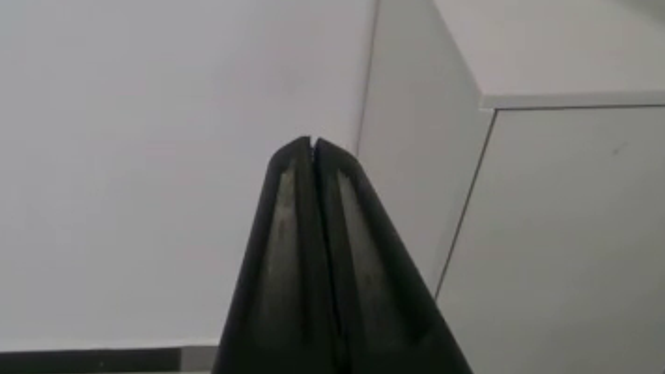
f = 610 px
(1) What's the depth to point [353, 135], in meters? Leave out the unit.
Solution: 0.62
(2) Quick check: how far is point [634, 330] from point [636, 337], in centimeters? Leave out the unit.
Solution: 1
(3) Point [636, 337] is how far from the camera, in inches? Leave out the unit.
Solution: 19
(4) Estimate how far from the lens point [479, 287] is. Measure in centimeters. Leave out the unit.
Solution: 41
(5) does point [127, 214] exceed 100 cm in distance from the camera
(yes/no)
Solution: no
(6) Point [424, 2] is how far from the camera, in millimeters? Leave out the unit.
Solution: 395
